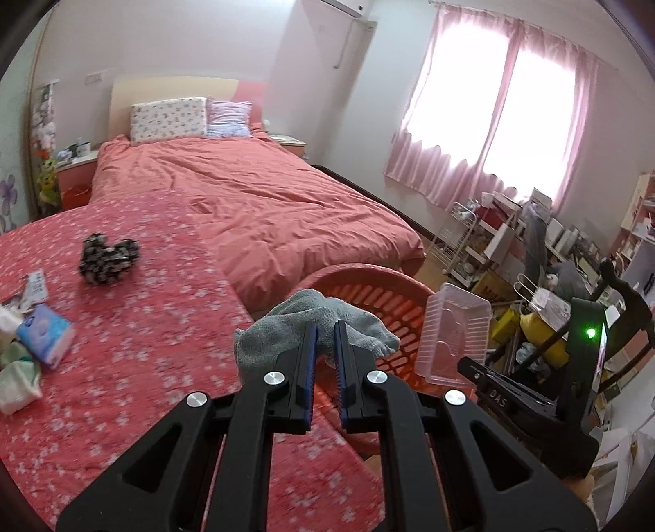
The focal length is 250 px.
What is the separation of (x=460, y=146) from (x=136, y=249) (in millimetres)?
2390

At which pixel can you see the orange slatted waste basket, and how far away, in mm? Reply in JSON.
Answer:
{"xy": [393, 311], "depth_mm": 416}

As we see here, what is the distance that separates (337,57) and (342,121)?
0.863 metres

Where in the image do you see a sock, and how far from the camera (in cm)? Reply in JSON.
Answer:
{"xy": [293, 322], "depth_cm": 11.9}

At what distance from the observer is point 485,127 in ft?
5.245

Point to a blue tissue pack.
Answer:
(45,333)

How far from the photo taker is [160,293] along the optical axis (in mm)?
227

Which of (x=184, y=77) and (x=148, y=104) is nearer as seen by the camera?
(x=148, y=104)

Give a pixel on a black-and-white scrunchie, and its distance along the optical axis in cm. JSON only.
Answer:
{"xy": [109, 258], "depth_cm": 18.6}

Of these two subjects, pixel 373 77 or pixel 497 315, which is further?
pixel 373 77

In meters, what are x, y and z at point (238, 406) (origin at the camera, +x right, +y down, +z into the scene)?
(-0.026, 0.041, 0.062)

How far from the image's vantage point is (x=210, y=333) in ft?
0.699

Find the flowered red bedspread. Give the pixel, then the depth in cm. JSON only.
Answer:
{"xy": [135, 368], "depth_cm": 15.6}

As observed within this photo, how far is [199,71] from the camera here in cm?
149.7

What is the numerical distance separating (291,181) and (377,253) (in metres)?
0.656

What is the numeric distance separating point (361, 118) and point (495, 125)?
5.091ft

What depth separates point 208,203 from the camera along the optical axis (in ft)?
2.975

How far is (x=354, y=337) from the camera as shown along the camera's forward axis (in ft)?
0.404

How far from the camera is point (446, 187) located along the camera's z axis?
2.009 metres

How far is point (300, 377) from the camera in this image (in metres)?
0.080

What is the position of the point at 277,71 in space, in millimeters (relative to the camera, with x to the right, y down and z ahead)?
(-497, -1974, 1960)

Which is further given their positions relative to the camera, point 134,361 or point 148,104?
point 148,104
